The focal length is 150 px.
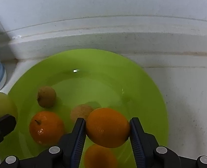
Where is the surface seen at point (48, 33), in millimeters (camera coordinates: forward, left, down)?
(221, 89, -81)

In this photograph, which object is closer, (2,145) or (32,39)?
(2,145)

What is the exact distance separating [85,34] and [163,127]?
16.4 cm

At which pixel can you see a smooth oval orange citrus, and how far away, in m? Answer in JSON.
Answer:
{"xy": [108, 127], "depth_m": 0.103}

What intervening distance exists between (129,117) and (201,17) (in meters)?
0.188

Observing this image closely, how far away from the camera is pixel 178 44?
212 mm

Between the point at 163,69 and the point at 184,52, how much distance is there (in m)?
0.056

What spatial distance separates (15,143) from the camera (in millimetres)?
159

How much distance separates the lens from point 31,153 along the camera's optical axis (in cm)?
15.6

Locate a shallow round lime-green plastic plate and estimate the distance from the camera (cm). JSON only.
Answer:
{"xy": [130, 84], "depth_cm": 18.8}

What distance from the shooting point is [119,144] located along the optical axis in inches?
4.14

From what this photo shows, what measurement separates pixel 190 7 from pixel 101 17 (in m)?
0.135

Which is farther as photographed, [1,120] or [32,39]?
[32,39]

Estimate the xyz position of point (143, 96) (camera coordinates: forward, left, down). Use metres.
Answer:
(0.176, -0.048, 0.015)

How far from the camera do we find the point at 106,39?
21.9 centimetres

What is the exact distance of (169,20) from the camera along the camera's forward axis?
0.194 m

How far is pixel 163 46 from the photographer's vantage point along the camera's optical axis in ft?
0.721

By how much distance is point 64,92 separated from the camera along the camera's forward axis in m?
0.203

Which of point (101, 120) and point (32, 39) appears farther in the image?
point (32, 39)
